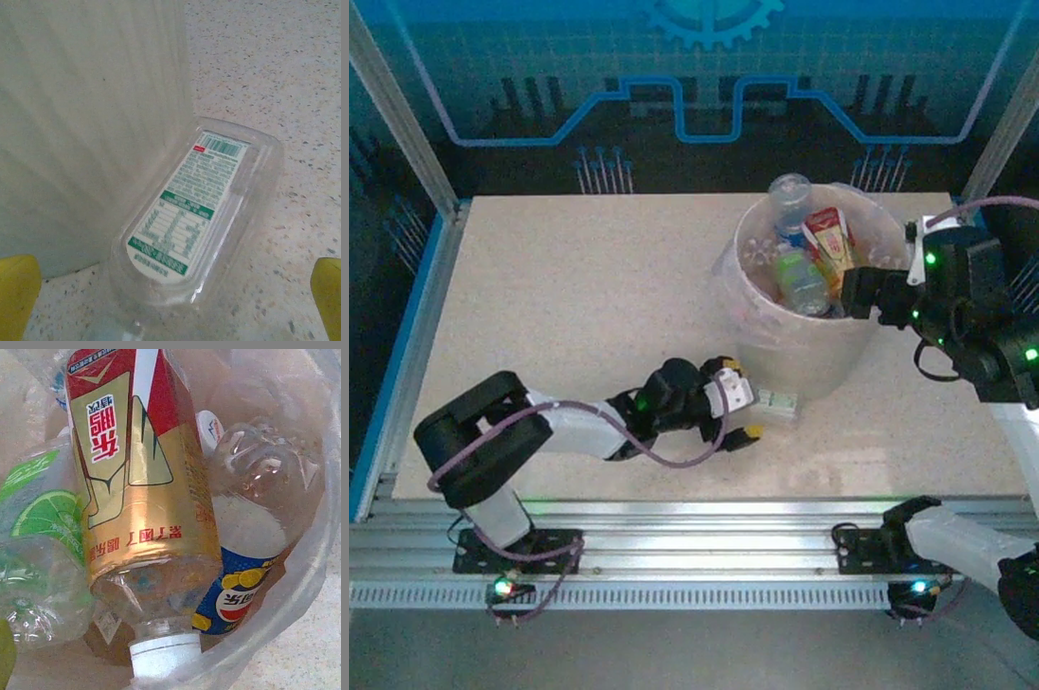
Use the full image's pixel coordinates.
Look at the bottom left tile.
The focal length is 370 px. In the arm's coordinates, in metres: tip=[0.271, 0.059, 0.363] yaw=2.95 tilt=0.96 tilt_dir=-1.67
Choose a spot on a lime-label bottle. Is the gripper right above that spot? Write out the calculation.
Lime-label bottle: pixel (18, 542)
Where the gripper would land: (215, 659)
Error right in the picture ≈ -0.090 m
Error up in the picture ≈ 0.051 m
Picture right, in the arm's axes = (cos(yaw), sin(yaw)) = (cos(2.95), sin(2.95)) = (-0.982, 0.190)
Picture up, in the arm's axes = (-sin(yaw), cos(yaw)) = (-0.190, -0.982)
Move = error right · picture right + error up · picture up = -0.090 · (-0.982, 0.190) + 0.051 · (-0.190, -0.982) = (0.079, -0.067) m
Goal = tip + move = (0.271, 0.059) + (0.079, -0.067) = (0.350, -0.008) m
Length of the move = √(0.079² + (-0.067)²) = 0.104 m
Lined up (within 0.02 m)? 0.104 ≥ 0.02, so no
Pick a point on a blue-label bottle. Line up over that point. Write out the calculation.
Blue-label bottle: pixel (242, 594)
Where the gripper would land: (215, 659)
Error right in the picture ≈ 0.012 m
Error up in the picture ≈ 0.046 m
Picture right, in the arm's axes = (cos(yaw), sin(yaw)) = (cos(2.95), sin(2.95)) = (-0.982, 0.190)
Picture up, in the arm's axes = (-sin(yaw), cos(yaw)) = (-0.190, -0.982)
Move = error right · picture right + error up · picture up = 0.012 · (-0.982, 0.190) + 0.046 · (-0.190, -0.982) = (-0.021, -0.043) m
Goal = tip + move = (0.271, 0.059) + (-0.021, -0.043) = (0.250, 0.016) m
Length of the move = √((-0.021)² + (-0.043)²) = 0.048 m
Lined up before moving (within 0.02 m)? 0.048 ≥ 0.02, so no
